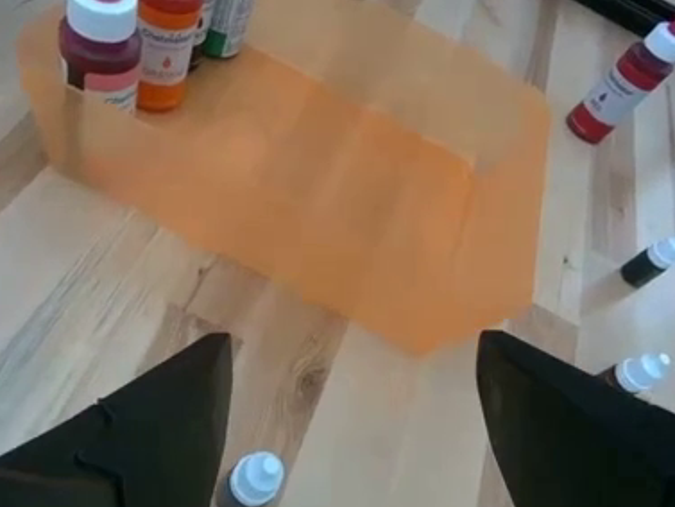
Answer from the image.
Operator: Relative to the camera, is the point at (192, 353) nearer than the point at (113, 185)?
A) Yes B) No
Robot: A) Yes
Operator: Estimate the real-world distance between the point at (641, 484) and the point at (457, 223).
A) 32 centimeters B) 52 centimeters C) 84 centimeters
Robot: A) 32 centimeters
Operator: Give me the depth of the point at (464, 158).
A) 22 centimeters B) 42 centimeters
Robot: B) 42 centimeters
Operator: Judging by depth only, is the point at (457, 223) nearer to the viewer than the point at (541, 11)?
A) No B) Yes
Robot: B) Yes
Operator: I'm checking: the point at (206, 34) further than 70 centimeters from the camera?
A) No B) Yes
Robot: A) No
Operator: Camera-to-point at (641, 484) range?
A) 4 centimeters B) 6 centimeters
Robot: B) 6 centimeters
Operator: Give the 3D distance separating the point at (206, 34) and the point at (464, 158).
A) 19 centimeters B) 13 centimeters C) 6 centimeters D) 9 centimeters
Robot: A) 19 centimeters
